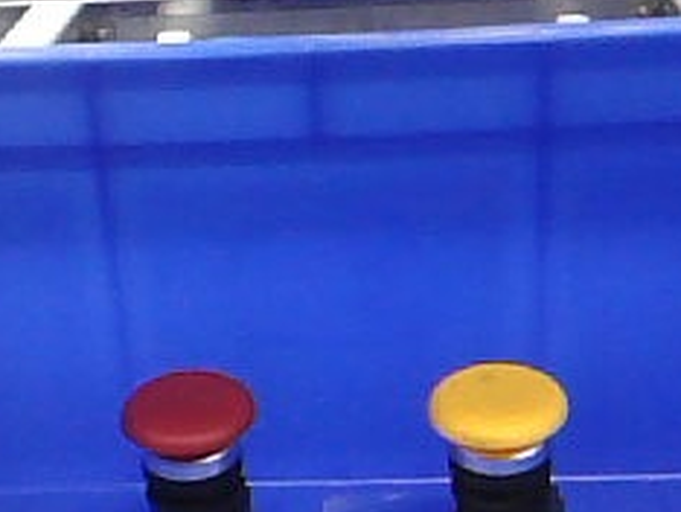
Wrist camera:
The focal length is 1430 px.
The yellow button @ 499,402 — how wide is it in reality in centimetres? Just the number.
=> 3.8
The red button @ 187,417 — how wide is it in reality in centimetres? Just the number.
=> 3.8
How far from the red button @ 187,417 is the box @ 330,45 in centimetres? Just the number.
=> 12.2
